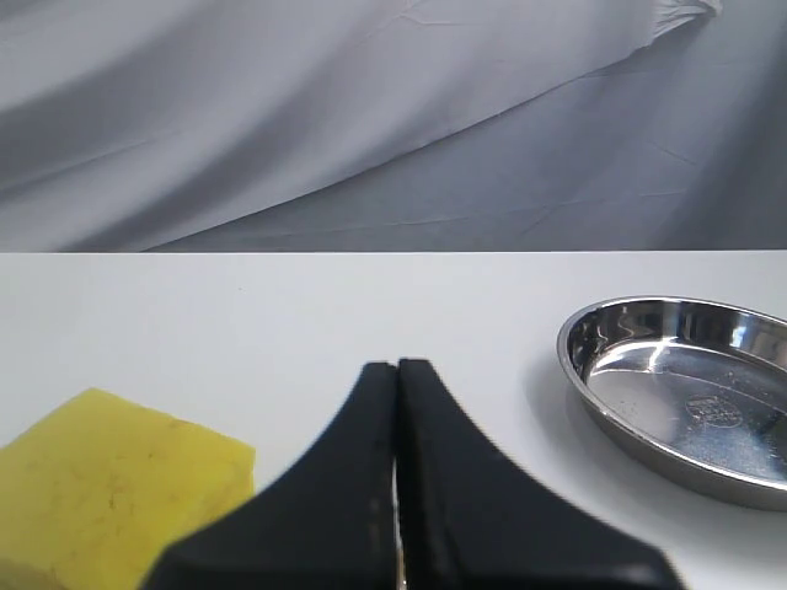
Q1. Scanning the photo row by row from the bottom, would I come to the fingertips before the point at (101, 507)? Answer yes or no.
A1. No.

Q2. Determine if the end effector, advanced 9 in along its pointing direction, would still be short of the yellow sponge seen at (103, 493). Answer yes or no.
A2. No.

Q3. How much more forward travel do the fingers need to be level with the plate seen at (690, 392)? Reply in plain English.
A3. 11.3 in more.

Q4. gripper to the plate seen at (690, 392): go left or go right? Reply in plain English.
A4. Right, that's it.

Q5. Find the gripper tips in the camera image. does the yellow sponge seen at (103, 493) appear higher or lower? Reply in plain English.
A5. The yellow sponge seen at (103, 493) is lower in the camera image.

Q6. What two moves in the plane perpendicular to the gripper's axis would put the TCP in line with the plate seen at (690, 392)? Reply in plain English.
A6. You'd move 8.6 in right and 6.7 in down.

